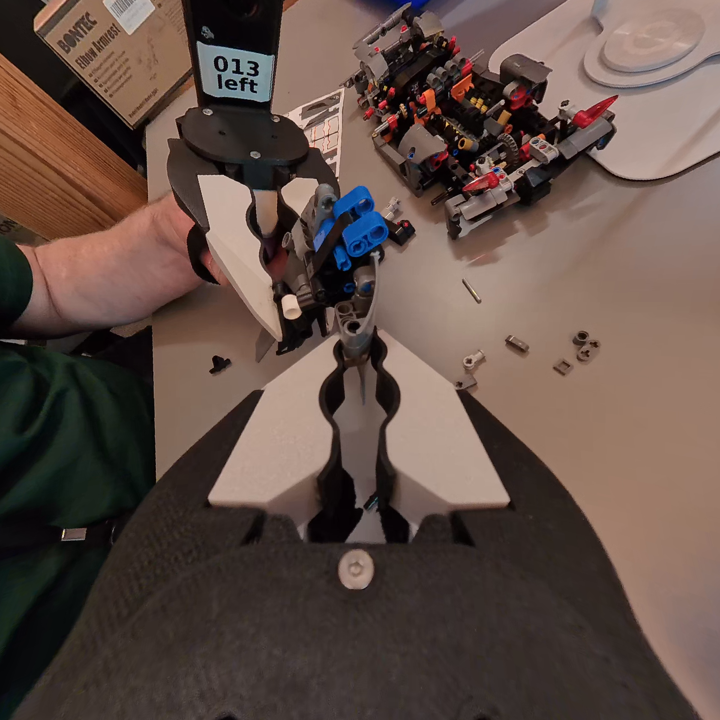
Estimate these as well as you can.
### Is the instruction sheet @ 323,124 nearer the camera than the grey table @ 584,389 is?
No

### is the cardboard box @ 109,58 behind the grey beam @ 352,327 depth-wise
Yes

### Which is at a greater distance from the camera, the large half-built Lego vehicle @ 479,128 or the spot at 434,4?
The spot at 434,4

### In terms of distance to the camera, which is greater: the spot at 246,490 or the spot at 493,389?
The spot at 493,389

### Find the depth of the spot at 699,36. In centimeters, please.
22.5 cm

### In this image, which is closer: the spot at 43,440 or the spot at 354,92?
The spot at 43,440

